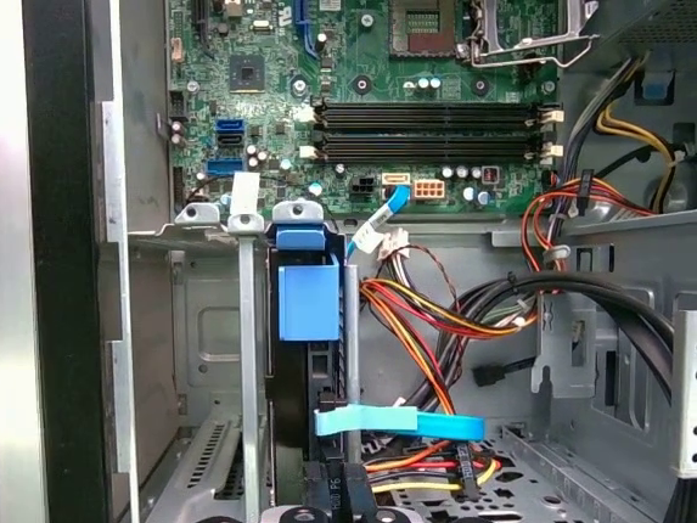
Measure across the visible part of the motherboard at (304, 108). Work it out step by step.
Physical span ~ 23.4 cm
Opposite edges: (170, 108), (552, 108)
Span in pixels = 552 - 170 = 382 px
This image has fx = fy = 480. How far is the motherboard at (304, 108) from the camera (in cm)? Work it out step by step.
Depth = focal length * physical span / span in pixels = 480 * 23.4 / 382 = 29.4 cm
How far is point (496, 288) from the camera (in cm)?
27.6
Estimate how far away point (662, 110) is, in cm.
31.7
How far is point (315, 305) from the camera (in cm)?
16.8
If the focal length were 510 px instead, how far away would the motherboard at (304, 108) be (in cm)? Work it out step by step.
Depth = focal length * physical span / span in pixels = 510 * 23.4 / 382 = 31.2 cm
